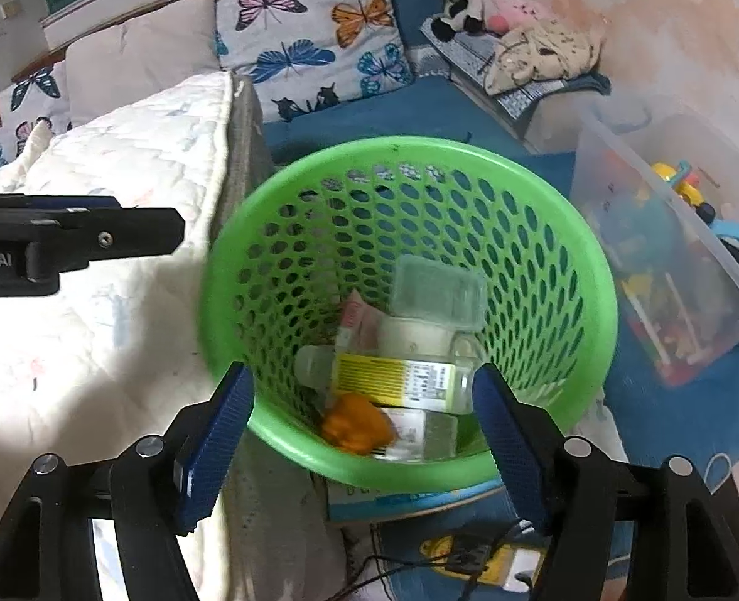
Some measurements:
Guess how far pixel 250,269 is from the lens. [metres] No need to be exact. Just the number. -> 0.27
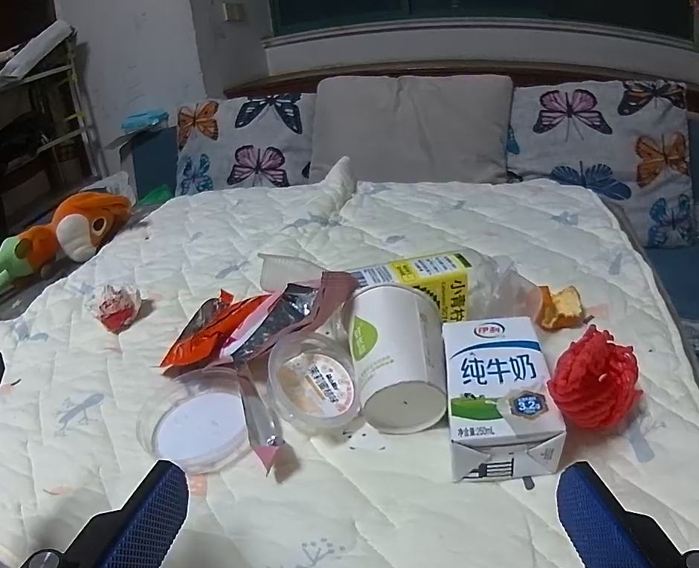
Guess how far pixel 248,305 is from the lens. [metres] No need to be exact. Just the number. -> 0.37
